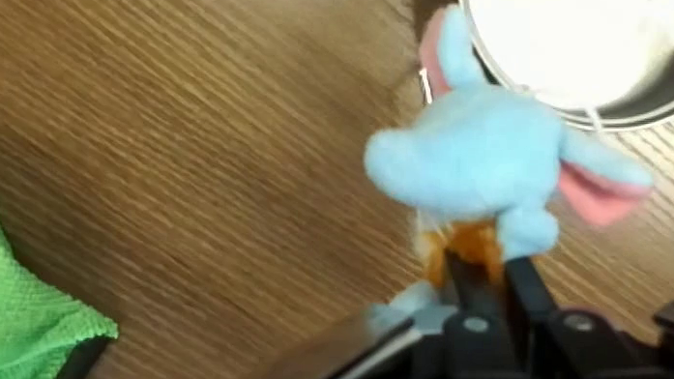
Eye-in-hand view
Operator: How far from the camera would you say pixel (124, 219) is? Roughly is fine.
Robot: 25 centimeters
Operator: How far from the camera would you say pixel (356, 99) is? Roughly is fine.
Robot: 25 centimeters
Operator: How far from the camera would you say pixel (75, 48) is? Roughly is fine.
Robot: 24 centimeters
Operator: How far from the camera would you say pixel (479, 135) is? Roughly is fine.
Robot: 15 centimeters
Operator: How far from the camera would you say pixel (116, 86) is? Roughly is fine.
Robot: 24 centimeters
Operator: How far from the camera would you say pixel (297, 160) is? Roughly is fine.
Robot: 25 centimeters
